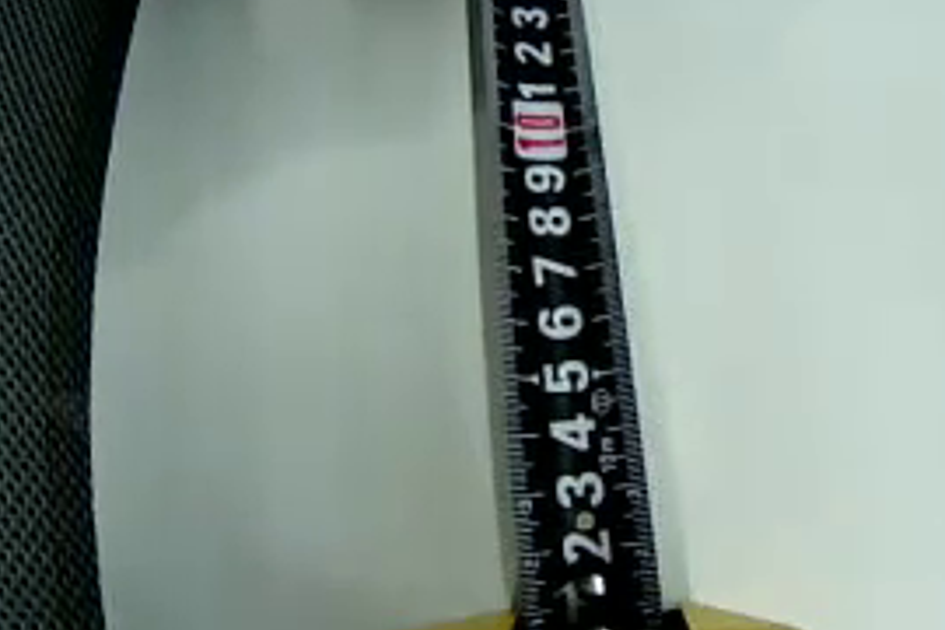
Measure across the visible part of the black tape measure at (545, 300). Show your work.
Real size ≈ 2.2 cm
Edge pixels: (492, 304), (617, 295)
Size in the image = √((617 - 492)² + (304 - 295)²) = 125 px
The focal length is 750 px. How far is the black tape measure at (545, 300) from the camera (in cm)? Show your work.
Distance = focal length · real size / size in the image = 750 · 2.2 / 125 = 13.2 cm
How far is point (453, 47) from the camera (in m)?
0.168
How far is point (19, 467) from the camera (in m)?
0.142
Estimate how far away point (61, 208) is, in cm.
17.2
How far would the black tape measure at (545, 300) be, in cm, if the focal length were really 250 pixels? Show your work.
Distance = focal length · real size / size in the image = 250 · 2.2 / 125 = 4.4 cm
